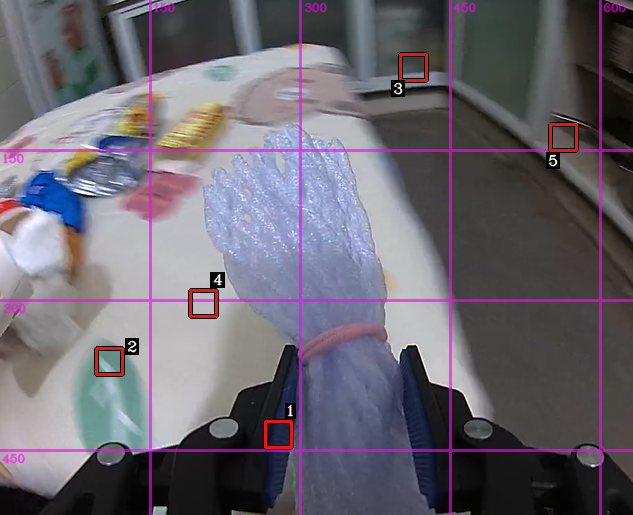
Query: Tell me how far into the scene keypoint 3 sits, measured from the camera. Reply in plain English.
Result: Keypoint 3 sits about 154.7 centimetres away.
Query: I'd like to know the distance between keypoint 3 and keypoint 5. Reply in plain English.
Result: ~76.5 centimetres
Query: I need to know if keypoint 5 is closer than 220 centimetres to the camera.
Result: yes
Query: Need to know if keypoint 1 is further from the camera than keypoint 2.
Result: no
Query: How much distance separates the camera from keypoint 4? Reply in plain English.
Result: Somewhere near 25.2 centimetres.
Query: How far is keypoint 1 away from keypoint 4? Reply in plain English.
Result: I get 18.6 centimetres.
